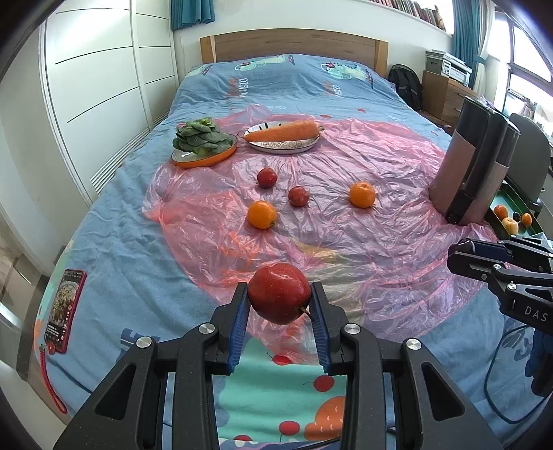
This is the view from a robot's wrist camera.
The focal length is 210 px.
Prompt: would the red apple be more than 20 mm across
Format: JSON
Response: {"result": true}

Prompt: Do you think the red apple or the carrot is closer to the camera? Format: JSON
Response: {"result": "red apple"}

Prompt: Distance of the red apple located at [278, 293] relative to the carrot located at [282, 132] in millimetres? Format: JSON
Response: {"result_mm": 456}

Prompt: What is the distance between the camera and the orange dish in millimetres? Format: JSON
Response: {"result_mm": 428}

